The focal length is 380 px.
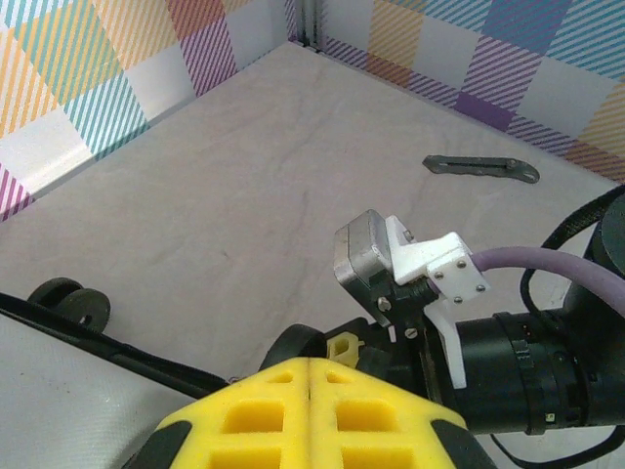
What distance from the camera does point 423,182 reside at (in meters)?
0.466

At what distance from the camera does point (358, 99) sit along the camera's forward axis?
0.560 meters

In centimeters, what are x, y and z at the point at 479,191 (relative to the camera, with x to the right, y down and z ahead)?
(20.6, -5.2, 45.6)

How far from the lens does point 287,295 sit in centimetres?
38.5

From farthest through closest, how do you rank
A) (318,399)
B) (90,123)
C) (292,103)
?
(292,103) > (90,123) > (318,399)

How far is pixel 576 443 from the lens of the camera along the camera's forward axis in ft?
0.995

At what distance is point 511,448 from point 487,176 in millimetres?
301

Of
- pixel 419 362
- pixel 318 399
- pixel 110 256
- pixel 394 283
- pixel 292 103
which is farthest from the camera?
pixel 292 103

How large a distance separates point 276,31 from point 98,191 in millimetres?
397

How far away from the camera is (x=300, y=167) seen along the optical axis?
484 millimetres

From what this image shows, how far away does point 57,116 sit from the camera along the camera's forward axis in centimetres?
44.2

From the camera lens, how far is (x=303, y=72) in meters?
0.600

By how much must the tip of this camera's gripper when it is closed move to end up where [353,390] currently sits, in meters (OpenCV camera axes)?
(0.008, -0.006, -0.020)

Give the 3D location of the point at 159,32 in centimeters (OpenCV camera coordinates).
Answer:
(-18.9, -26.0, 48.7)

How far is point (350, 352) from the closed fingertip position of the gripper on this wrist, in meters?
0.119

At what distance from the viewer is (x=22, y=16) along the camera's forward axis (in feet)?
1.223

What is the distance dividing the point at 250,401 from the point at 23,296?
424 millimetres

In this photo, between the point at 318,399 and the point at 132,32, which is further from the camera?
the point at 132,32

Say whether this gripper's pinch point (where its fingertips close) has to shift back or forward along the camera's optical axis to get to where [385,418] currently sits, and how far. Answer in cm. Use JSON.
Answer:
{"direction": "back", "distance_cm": 2.2}

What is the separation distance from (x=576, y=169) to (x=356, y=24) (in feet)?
1.320

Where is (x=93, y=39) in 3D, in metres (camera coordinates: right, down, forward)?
(-0.243, -0.223, 0.431)

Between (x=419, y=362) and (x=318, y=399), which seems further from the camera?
(x=419, y=362)

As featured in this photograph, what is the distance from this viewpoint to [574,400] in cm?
16.8

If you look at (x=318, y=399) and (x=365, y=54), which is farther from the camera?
(x=365, y=54)

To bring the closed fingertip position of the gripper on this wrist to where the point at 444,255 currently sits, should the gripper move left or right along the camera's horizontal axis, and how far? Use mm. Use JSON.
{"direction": "right", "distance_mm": 50}

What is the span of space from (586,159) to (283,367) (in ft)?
2.012

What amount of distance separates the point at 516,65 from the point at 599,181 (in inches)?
7.35
